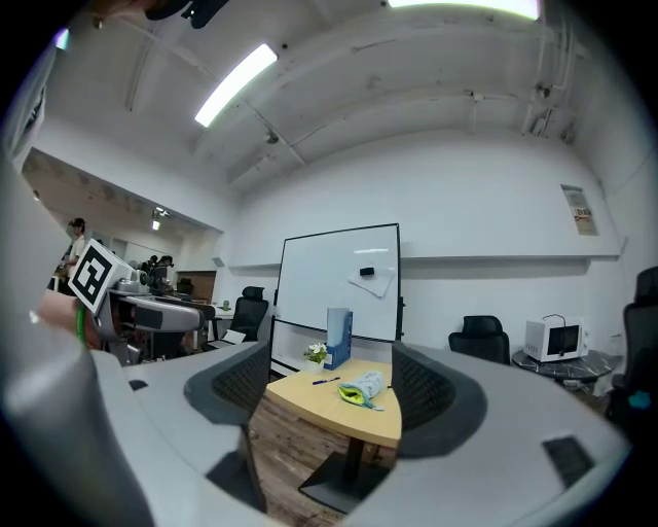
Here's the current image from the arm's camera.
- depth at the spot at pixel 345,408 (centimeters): 40
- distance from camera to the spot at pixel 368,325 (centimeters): 107
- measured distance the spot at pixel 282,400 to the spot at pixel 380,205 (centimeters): 159
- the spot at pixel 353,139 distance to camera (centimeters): 166
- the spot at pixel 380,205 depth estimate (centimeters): 140
